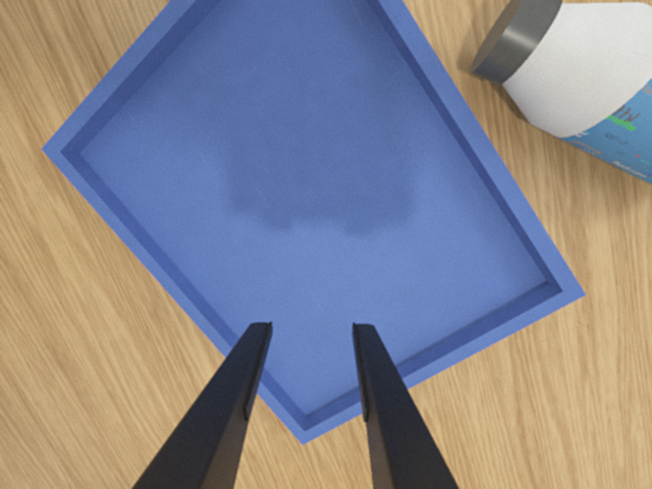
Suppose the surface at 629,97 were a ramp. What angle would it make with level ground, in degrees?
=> 32
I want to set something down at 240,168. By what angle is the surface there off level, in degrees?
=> 0
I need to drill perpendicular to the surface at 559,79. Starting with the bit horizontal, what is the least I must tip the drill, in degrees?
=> 42
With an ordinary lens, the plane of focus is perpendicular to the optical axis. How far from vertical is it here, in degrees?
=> 76
